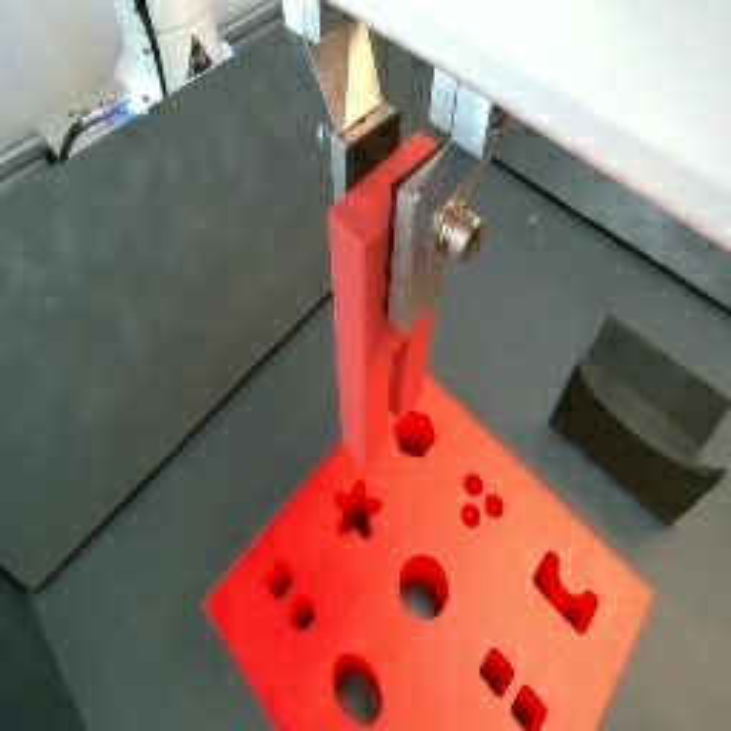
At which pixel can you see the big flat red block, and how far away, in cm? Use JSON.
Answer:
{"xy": [315, 558], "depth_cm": 33.2}

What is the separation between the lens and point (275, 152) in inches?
17.85

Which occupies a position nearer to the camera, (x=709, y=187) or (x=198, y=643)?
(x=709, y=187)

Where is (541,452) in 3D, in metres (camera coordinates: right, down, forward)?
(0.175, 0.060, 0.424)

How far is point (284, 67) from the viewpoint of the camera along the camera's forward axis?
1.412 ft

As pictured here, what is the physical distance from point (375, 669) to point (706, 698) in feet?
0.825

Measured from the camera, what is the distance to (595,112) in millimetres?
64

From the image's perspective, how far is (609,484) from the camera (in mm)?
409

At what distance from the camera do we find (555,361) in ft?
1.548

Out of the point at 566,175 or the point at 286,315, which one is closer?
the point at 286,315

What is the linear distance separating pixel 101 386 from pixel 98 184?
0.124 metres

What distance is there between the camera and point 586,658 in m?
0.299

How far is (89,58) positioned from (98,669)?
0.624 metres

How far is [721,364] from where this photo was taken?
1.527ft

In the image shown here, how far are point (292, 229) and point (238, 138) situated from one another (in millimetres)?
90

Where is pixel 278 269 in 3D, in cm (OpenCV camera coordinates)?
(-8.3, -7.9, 47.6)

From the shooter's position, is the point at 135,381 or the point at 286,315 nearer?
the point at 135,381

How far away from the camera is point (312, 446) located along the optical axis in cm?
43.0
